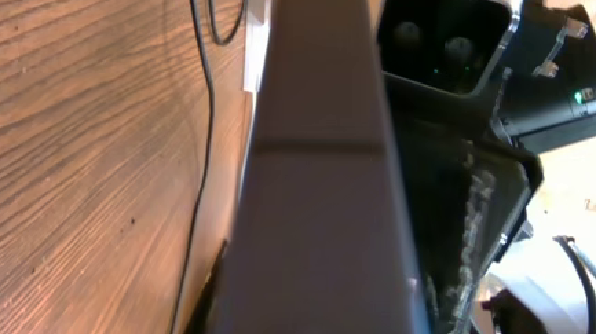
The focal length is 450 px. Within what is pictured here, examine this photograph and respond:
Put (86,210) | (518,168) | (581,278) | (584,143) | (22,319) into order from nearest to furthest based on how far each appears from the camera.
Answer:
(518,168), (22,319), (86,210), (581,278), (584,143)

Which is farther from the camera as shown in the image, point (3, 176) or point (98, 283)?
point (98, 283)

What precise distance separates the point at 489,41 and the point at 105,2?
19.3 centimetres

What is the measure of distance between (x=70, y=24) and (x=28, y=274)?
0.121m

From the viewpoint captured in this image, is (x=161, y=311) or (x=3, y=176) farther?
(x=161, y=311)

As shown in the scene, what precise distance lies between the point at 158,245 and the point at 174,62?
0.161 metres

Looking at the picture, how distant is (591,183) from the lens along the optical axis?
1.031 m

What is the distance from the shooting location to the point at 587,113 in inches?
9.43

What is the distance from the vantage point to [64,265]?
0.240m

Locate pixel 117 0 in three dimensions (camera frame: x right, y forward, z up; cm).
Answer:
(-10.2, 24.5, 9.5)

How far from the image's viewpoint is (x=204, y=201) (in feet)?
1.730

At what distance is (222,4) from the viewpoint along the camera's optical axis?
1.501 ft

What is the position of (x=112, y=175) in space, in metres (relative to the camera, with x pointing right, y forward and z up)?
(-0.117, 0.279, -0.005)

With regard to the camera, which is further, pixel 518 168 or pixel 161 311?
pixel 161 311

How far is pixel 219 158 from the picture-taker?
57.5 cm

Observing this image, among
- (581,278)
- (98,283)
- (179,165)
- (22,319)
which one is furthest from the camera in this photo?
(179,165)

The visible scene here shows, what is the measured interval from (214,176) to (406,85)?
16.33 inches

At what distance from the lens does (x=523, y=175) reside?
6.60 inches

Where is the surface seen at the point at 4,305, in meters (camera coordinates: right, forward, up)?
(-0.131, 0.196, -0.062)

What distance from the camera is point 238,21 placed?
53.7 cm

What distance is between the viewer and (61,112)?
0.213 meters

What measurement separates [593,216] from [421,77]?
1117 mm

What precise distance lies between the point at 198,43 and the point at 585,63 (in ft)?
0.922
